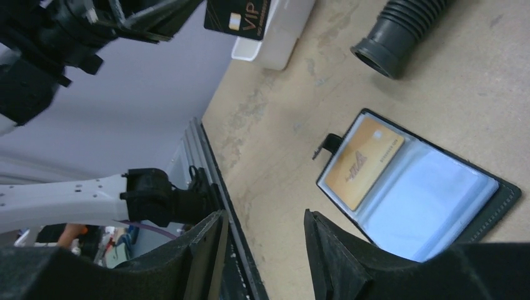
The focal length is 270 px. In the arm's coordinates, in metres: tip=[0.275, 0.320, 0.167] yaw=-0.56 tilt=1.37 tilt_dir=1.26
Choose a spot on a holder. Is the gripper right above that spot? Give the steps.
Holder: at (431, 193)
Going straight down, the gripper lands at: (399, 228)
Error right in the picture ≈ 0.031 m
Error up in the picture ≈ 0.023 m
Picture right, in the arm's axes = (cos(yaw), sin(yaw)) = (cos(-0.56), sin(-0.56)) = (0.847, -0.531)
Picture up, in the arm's axes = (-sin(yaw), cos(yaw)) = (0.531, 0.847)
Move = error right × picture right + error up × picture up = 0.031 × (0.847, -0.531) + 0.023 × (0.531, 0.847) = (0.038, 0.003) m
Target = tip + move = (0.275, 0.320) + (0.038, 0.003) = (0.313, 0.323) m
Distance to move = √(0.038² + 0.003²) = 0.038 m
Lined up (within 0.02 m)? 0.038 ≥ 0.02, so no
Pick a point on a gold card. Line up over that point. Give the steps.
Gold card: at (363, 164)
Going straight down, the gripper lands at: (399, 228)
Error right in the picture ≈ -0.024 m
Error up in the picture ≈ 0.067 m
Picture right, in the arm's axes = (cos(yaw), sin(yaw)) = (cos(-0.56), sin(-0.56)) = (0.847, -0.531)
Picture up, in the arm's axes = (-sin(yaw), cos(yaw)) = (0.531, 0.847)
Move = error right × picture right + error up × picture up = -0.024 × (0.847, -0.531) + 0.067 × (0.531, 0.847) = (0.015, 0.069) m
Target = tip + move = (0.275, 0.320) + (0.015, 0.069) = (0.290, 0.389) m
Distance to move = √(0.015² + 0.069²) = 0.071 m
Lined up to begin with (within 0.02 m)? 0.071 ≥ 0.02, so no
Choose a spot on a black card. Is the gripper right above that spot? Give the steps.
Black card: at (244, 15)
Going straight down, the gripper lands at: (399, 228)
Error right in the picture ≈ -0.015 m
Error up in the picture ≈ 0.154 m
Picture right, in the arm's axes = (cos(yaw), sin(yaw)) = (cos(-0.56), sin(-0.56)) = (0.847, -0.531)
Picture up, in the arm's axes = (-sin(yaw), cos(yaw)) = (0.531, 0.847)
Move = error right × picture right + error up × picture up = -0.015 × (0.847, -0.531) + 0.154 × (0.531, 0.847) = (0.069, 0.138) m
Target = tip + move = (0.275, 0.320) + (0.069, 0.138) = (0.344, 0.458) m
Distance to move = √(0.069² + 0.138²) = 0.154 m
Lined up (within 0.02 m)? 0.154 ≥ 0.02, so no
